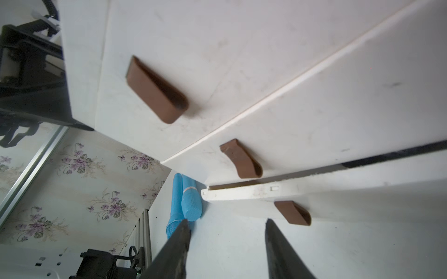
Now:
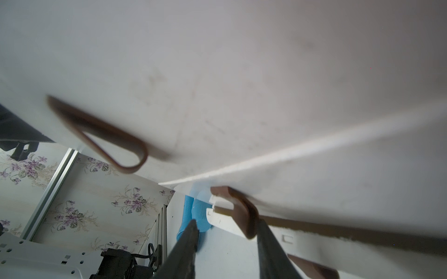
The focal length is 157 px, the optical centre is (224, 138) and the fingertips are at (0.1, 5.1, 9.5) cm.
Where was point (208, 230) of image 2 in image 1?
[197, 220]
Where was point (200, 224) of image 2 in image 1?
[190, 213]
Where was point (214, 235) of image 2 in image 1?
[204, 223]
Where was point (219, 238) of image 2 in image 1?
[209, 224]
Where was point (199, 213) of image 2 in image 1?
[190, 202]
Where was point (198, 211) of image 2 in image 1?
[189, 200]
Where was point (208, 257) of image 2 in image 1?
[199, 243]
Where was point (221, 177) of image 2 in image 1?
[234, 126]
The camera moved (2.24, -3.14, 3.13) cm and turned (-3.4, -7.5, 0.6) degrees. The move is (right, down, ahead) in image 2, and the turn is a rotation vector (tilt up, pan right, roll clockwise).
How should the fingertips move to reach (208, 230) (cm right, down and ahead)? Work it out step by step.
In image 1: (197, 220)
Lens distortion: small
Without the rotation = (197, 220) rotated by (3.4, 7.5, -0.6) degrees = (219, 208)
Disparity in y = 208 − 230 = -22 px
Pixels from centre = 208 − 138 = 70 px
Depth = (focal length × move down − pixels from centre × move ahead) / disparity = (157 × (-3.14) − 70 × 3.13) / (-22) = (-492.98 − 219.1) / (-22) = -712.08 / (-22) = 32.4 cm
Right of the camera ≈ -3.5 cm
Down from the camera ≈ 17.8 cm
Offset = (right, down, depth) − fingertips = (-3.5, 17.8, 32.4) − (0.1, 5.1, 9.5) = (-3.6, 12.7, 22.9) cm
Is that point where the fingertips would close? no
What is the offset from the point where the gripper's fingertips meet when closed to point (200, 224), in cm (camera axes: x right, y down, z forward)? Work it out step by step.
In image 1: (190, 213)
Lens distortion: small
Without the rotation = (190, 213) rotated by (3.4, 7.5, -0.6) degrees = (212, 201)
Disparity in y = 201 − 224 = -23 px
Pixels from centre = 201 − 138 = 63 px
Depth = (focal length × move down − pixels from centre × move ahead) / disparity = (157 × (-3.14) − 63 × 3.13) / (-23) = (-492.98 − 197.19) / (-23) = -690.17 / (-23) = 30.0 cm
Right of the camera ≈ -4.8 cm
Down from the camera ≈ 15.3 cm
Offset = (right, down, depth) − fingertips = (-4.8, 15.3, 30.0) − (0.1, 5.1, 9.5) = (-4.9, 10.2, 20.5) cm
Is that point where the fingertips would close? no
